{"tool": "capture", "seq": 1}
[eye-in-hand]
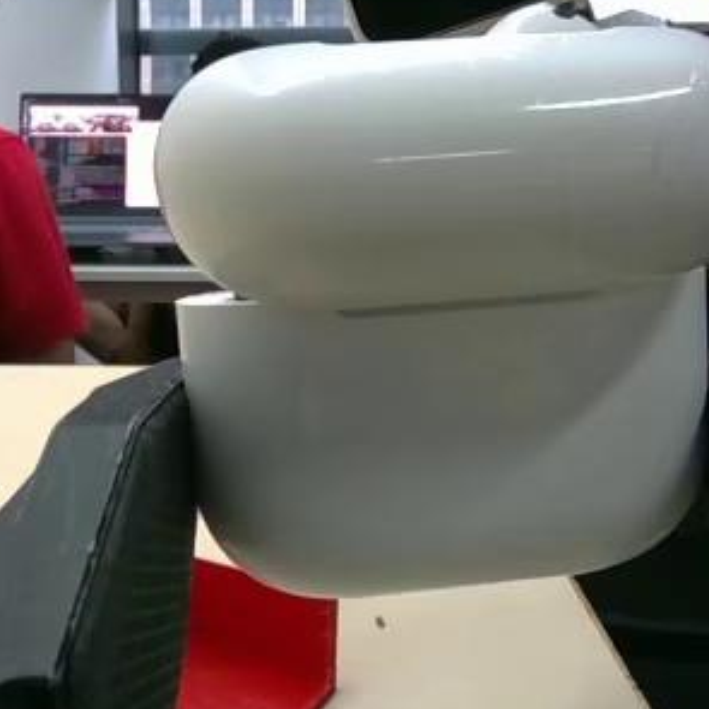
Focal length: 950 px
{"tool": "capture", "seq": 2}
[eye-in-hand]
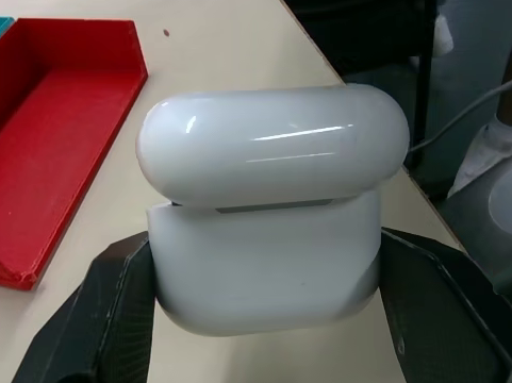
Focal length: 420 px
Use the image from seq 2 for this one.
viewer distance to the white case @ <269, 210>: 9 centimetres
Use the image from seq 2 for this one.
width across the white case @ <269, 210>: 5 centimetres
